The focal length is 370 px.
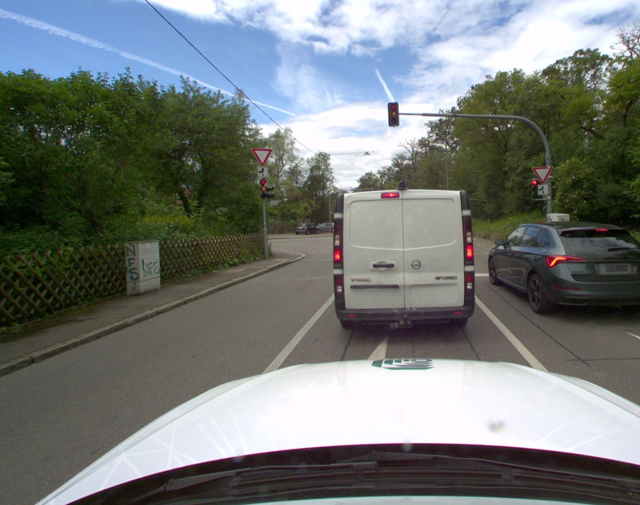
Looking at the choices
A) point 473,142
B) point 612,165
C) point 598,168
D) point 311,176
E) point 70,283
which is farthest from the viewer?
point 311,176

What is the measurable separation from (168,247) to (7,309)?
3.87 meters

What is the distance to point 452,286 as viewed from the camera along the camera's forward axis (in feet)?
14.9

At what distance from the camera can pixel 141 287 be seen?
29.2 feet

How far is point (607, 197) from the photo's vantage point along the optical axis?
1528cm

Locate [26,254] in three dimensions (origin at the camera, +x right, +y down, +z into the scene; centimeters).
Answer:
(-455, -2, 709)

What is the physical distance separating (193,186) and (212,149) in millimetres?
1877

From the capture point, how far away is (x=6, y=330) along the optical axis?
666 cm

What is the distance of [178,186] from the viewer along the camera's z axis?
50.7 ft

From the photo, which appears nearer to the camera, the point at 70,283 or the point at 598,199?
the point at 70,283

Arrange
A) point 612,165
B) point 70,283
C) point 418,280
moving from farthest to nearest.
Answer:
point 612,165 → point 70,283 → point 418,280

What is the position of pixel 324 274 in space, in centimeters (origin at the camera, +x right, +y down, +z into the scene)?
(21, 61, 1130)

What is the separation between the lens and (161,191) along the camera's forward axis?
1536 centimetres

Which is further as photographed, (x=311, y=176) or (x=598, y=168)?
(x=311, y=176)

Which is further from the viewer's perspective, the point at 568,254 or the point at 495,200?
the point at 495,200

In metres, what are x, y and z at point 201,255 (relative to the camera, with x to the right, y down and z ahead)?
(-3.31, 0.03, 11.94)

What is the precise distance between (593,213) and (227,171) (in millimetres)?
18535

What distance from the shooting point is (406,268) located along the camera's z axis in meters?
4.66

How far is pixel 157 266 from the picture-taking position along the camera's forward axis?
934 centimetres

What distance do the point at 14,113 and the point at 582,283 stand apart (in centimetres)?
975

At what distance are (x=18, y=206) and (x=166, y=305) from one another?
604 cm

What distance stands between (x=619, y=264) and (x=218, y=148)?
1562 centimetres

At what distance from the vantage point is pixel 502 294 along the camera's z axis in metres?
6.96
